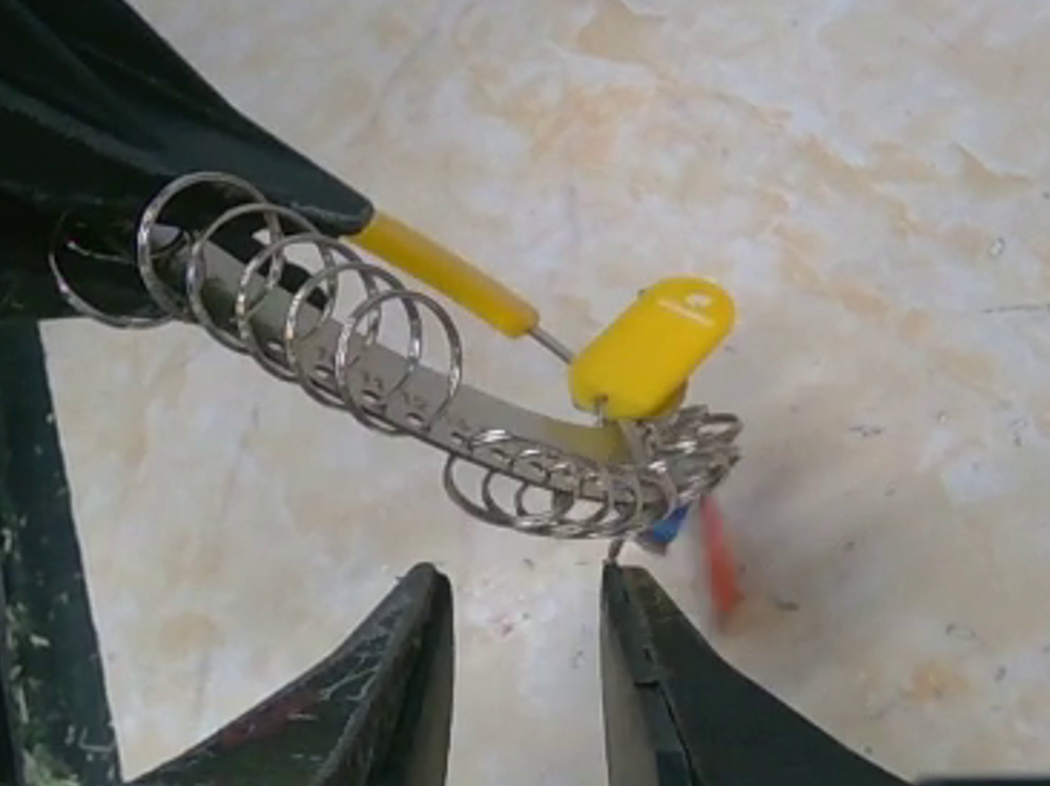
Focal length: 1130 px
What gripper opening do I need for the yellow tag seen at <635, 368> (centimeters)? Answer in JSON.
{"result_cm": 2.1}
